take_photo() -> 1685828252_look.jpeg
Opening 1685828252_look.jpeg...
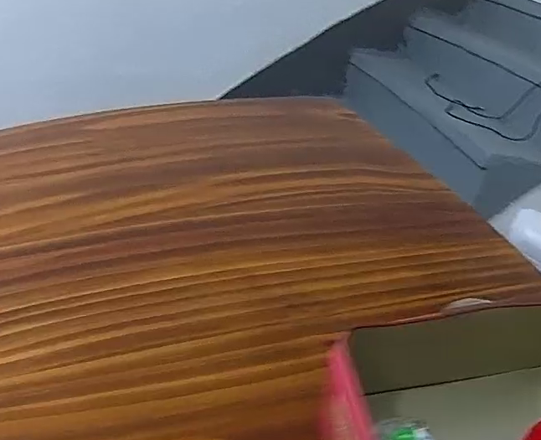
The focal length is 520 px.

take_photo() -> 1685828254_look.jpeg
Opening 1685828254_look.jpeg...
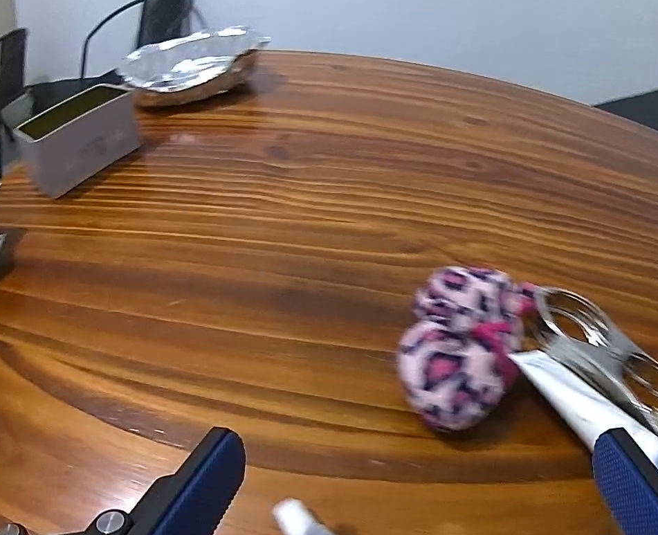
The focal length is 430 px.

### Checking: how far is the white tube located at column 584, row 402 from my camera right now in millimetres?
About 155 millimetres.

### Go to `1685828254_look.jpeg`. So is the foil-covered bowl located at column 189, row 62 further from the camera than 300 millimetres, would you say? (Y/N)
Y.

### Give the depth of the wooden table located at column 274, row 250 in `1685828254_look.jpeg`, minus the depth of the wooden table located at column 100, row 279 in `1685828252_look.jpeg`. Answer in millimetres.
-72 millimetres.

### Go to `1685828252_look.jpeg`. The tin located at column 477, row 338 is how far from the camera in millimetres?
About 252 millimetres.

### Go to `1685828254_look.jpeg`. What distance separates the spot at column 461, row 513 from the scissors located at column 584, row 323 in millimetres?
About 127 millimetres.

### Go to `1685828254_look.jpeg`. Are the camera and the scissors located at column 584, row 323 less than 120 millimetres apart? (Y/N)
N.

